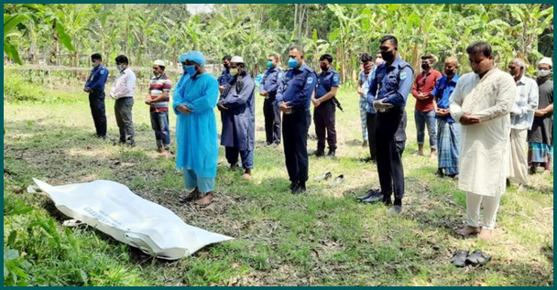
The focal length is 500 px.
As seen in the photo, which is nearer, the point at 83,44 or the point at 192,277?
the point at 192,277

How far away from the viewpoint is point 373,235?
4598 millimetres

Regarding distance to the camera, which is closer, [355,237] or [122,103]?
[355,237]

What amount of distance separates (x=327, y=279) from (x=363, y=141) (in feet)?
18.8

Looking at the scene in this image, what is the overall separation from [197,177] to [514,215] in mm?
3355

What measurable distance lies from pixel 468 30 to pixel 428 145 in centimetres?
876

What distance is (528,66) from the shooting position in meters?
15.8

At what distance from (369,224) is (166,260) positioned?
6.56 feet

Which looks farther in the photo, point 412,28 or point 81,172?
point 412,28

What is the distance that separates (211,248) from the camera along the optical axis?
4.22 metres

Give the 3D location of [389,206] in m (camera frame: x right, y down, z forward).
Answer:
(1.19, 0.65, 5.38)

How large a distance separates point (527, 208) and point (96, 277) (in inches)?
172

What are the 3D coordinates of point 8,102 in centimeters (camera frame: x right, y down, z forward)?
(-824, -129, 1541)

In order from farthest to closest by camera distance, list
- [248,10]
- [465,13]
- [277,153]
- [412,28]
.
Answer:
1. [248,10]
2. [465,13]
3. [412,28]
4. [277,153]

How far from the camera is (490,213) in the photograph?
14.5 ft

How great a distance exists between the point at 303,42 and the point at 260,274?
20388 millimetres

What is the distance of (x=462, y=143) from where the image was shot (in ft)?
14.8

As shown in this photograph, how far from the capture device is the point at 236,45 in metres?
23.1

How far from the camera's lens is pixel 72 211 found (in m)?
4.51

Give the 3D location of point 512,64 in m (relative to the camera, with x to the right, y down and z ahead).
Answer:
(2.75, -0.95, 5.93)

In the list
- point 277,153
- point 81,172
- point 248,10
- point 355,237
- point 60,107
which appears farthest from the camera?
point 248,10

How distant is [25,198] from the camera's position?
5059mm

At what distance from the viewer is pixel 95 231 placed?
14.3ft
